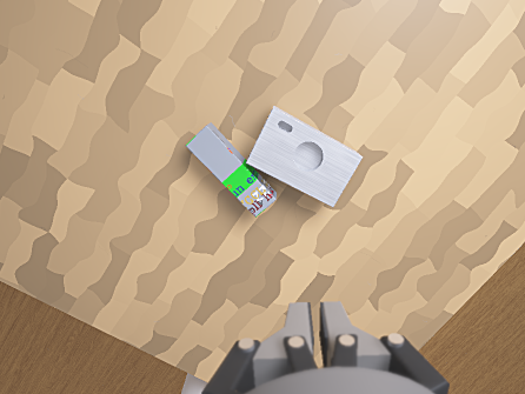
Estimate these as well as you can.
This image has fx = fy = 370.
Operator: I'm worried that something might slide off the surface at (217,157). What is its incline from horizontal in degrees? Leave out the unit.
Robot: 0
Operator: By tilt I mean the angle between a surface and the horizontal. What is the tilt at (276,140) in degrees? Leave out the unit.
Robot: 0
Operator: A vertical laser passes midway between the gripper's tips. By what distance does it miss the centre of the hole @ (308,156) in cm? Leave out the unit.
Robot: 2.4
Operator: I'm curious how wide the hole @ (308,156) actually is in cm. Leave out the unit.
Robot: 2.9
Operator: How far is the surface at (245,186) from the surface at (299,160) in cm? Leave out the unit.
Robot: 6.1
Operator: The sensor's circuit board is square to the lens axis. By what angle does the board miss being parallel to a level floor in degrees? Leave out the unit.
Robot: 16
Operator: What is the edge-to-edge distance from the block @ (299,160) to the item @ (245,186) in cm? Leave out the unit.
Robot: 0.4
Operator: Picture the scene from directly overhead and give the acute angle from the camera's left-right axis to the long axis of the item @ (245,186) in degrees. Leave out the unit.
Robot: 47
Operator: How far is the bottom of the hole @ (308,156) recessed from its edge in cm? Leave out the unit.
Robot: 1.0
